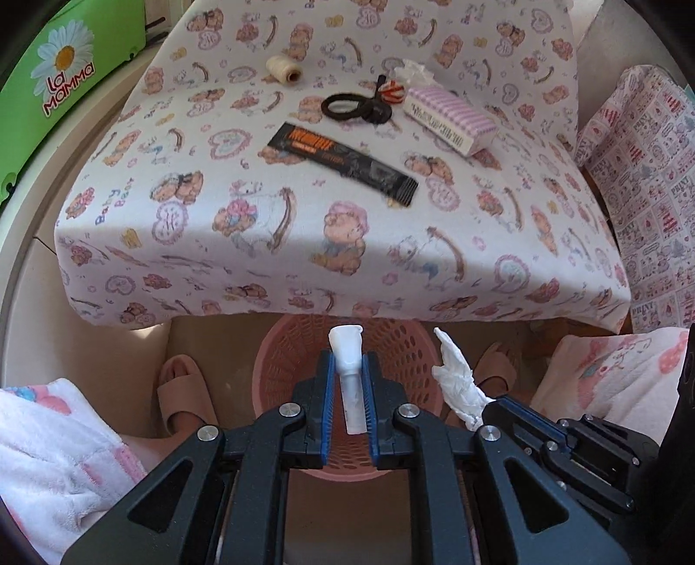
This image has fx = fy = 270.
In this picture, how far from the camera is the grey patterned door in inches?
I can't answer that: there isn't a grey patterned door in the photo.
Between pixel (333, 124) and pixel (202, 114), how far is it in inches?
4.4 in.
Can you see the striped box? Reply YES or NO.
YES.
Looking at this photo, is pixel (201, 217) or pixel (426, 208) farther from where the picture was taken?
Pixel (426, 208).
